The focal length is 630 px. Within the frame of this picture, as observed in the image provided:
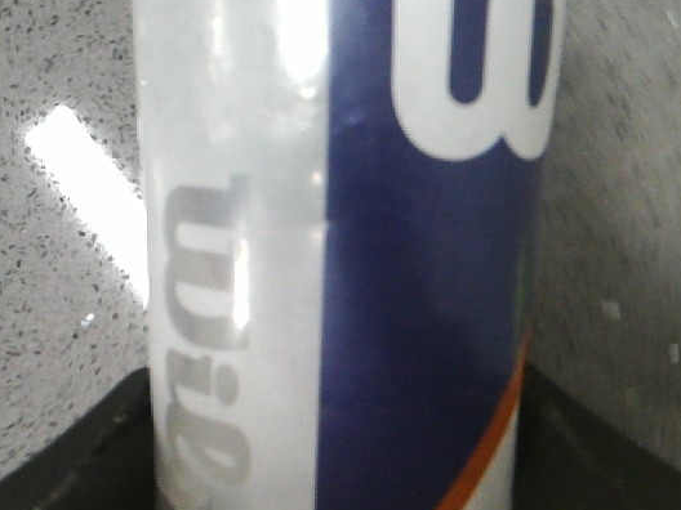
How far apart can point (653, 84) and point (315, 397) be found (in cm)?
18.1

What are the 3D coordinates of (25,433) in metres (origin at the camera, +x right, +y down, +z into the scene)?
(-0.108, 0.061, 0.217)

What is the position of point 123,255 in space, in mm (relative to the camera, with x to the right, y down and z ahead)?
(-75, 0, 215)

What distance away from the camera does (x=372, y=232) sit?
0.299 ft

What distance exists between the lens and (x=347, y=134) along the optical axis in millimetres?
88

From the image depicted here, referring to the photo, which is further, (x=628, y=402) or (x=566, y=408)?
(x=628, y=402)

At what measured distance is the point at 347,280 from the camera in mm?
92

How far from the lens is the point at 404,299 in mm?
93

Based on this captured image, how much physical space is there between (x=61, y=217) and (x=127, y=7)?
7.6 cm

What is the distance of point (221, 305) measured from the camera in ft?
0.312

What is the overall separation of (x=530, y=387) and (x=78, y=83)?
0.601ft

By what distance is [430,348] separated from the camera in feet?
0.315

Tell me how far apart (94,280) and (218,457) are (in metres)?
0.135

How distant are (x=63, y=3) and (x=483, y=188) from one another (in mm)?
184

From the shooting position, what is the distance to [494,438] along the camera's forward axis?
0.343 ft

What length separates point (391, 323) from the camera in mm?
93

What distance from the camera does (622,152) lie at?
217 millimetres

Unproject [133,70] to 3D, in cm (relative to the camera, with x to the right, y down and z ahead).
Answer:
(-7.1, -6.4, 21.5)

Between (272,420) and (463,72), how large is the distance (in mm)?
58

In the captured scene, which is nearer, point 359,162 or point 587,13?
point 359,162

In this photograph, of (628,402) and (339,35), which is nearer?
(339,35)
